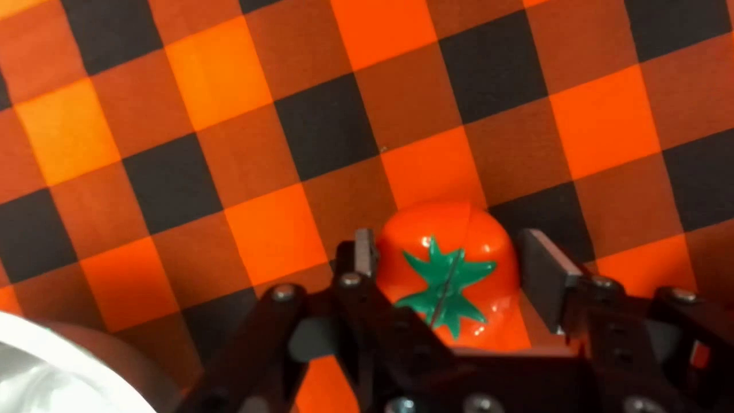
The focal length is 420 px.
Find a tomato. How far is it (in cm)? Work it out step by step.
Location: (447, 267)
Edges: (436, 202), (458, 347)
Size in the image = sqrt((458 - 436)**2 + (347 - 202)**2) = 147 px
Real size ~ 5.3 cm
Distance from the camera = focal length * real size / size in the image = 420 * 5.3 / 147 = 15.1 cm
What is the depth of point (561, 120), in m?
0.20
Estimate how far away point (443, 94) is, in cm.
20.4
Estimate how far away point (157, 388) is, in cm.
16.8
